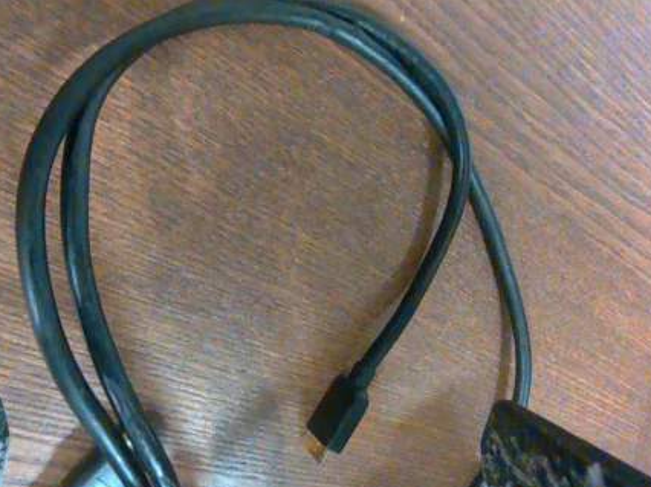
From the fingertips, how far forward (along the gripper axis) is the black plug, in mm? 54 mm
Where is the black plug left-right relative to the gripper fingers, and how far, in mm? right by 29 mm
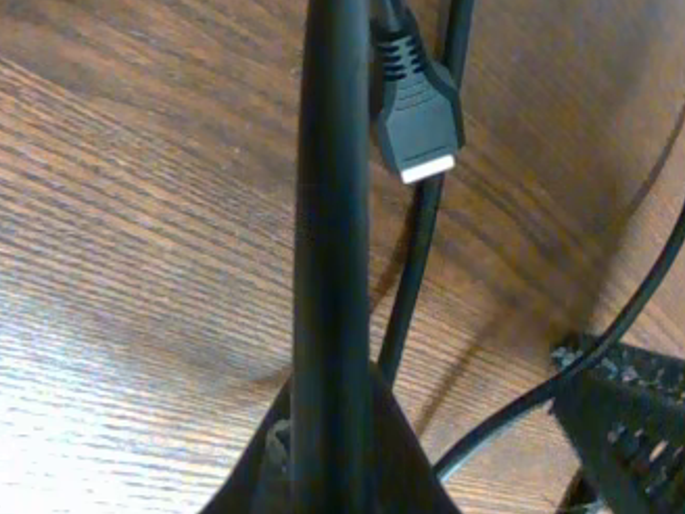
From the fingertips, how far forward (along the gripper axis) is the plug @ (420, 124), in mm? 72 mm
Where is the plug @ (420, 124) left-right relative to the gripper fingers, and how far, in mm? right by 17 mm
